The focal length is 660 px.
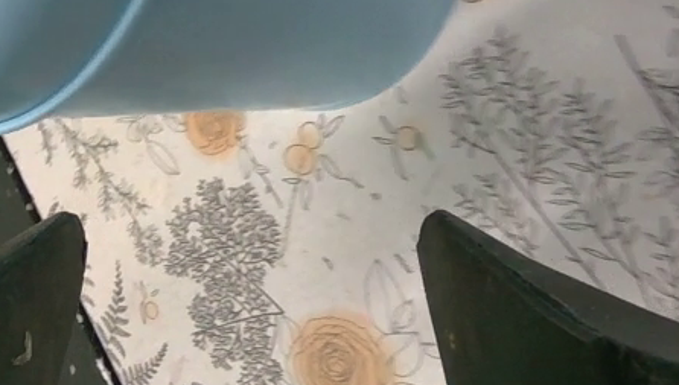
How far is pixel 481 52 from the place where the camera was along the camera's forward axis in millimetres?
211

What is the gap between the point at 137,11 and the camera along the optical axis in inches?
3.96

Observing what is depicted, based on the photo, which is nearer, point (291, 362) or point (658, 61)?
point (658, 61)

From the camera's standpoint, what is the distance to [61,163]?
30.1cm

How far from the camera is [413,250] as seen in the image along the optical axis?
0.229m

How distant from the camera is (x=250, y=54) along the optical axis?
14.2 cm

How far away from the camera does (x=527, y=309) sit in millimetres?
96

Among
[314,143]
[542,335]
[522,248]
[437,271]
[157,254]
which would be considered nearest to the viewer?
[542,335]

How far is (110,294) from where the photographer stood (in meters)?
0.296

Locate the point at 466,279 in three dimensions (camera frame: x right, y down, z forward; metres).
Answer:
(0.022, 0.015, 0.122)

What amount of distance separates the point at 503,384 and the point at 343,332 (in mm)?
142

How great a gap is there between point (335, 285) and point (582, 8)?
0.400 ft

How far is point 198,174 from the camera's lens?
0.265m

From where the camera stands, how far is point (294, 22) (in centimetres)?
14.6

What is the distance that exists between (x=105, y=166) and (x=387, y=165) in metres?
0.135

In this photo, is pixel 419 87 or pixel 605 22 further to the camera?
pixel 419 87

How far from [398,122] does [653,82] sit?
75 mm

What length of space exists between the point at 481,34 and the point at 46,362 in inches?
6.17

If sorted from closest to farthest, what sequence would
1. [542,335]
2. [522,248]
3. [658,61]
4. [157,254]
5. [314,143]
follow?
[542,335] < [658,61] < [522,248] < [314,143] < [157,254]

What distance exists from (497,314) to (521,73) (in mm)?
117

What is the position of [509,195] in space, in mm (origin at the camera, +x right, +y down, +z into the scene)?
(52, 0, 213)

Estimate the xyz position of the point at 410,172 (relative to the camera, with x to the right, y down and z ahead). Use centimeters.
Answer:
(2.3, -0.7, 22.6)
